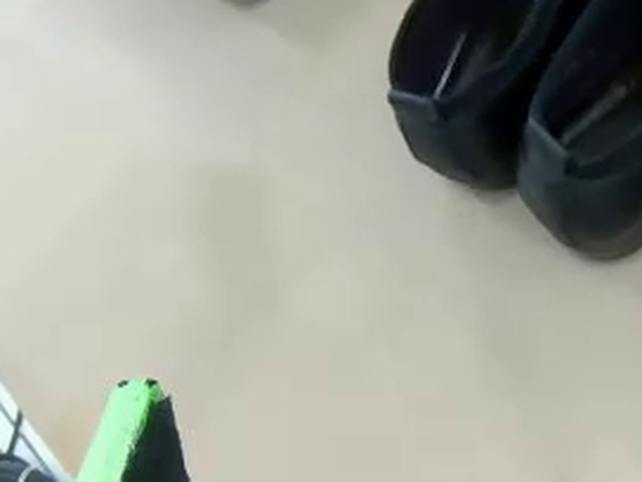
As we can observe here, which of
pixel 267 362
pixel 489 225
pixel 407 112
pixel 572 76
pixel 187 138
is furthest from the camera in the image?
pixel 187 138

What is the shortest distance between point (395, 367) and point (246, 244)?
0.12 metres

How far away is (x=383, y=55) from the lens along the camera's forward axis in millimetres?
503

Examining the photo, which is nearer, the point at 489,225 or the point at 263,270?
the point at 489,225

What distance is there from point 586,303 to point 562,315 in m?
0.01

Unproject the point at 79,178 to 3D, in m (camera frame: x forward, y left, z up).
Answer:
(0.591, 0.172, 0.043)

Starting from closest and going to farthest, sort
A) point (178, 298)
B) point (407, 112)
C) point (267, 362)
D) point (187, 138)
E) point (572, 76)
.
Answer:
point (572, 76), point (407, 112), point (267, 362), point (178, 298), point (187, 138)

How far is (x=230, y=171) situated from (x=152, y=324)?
10.6cm

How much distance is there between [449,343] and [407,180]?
97 millimetres

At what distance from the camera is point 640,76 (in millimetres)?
385

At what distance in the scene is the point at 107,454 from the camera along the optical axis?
0.12 metres

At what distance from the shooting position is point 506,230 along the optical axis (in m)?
0.43

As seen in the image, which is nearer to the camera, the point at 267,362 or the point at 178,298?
the point at 267,362

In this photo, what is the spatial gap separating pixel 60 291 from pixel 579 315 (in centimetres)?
34.4

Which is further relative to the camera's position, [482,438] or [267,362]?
[267,362]

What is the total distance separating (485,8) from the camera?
40.2 centimetres

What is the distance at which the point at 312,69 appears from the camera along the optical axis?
524 millimetres

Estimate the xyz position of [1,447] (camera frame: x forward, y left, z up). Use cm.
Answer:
(74.1, 29.7, -19.2)

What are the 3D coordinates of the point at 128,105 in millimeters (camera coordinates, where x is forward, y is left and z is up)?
(592, 137, 95)

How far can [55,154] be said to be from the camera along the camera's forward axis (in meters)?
0.61

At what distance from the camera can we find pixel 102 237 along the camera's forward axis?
0.56m

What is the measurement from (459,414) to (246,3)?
1.042 ft

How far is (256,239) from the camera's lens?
502mm
